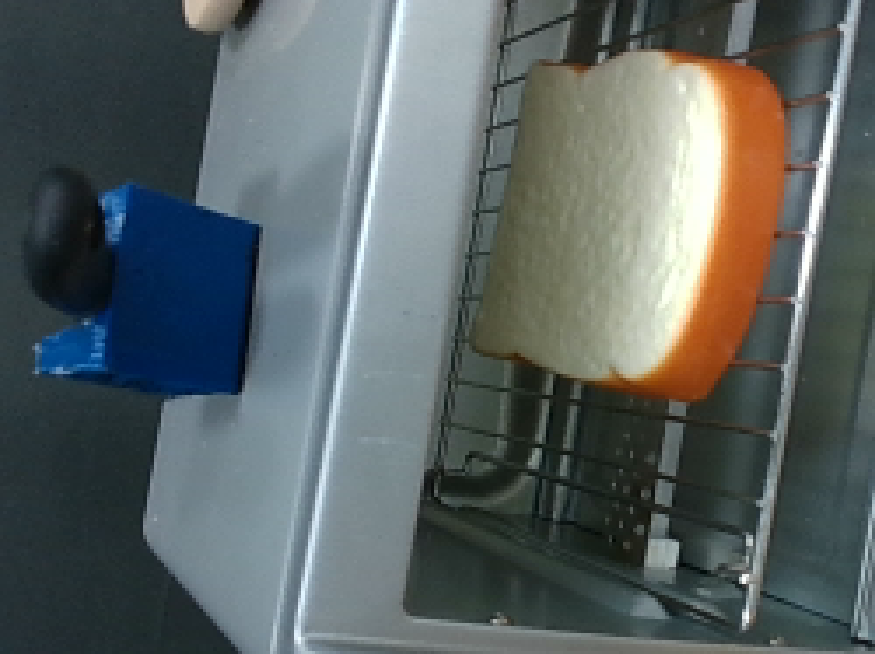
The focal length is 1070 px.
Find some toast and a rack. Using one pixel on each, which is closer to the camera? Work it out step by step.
Toast: at (624, 218), depth ≈ 31.4 cm
Rack: at (712, 445), depth ≈ 39.2 cm
Comparison: 31.4 < 39.2
Answer: toast
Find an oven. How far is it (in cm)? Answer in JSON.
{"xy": [327, 480], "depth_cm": 24.5}
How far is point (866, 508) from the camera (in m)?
0.336
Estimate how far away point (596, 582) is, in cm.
32.1
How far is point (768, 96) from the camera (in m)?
0.290
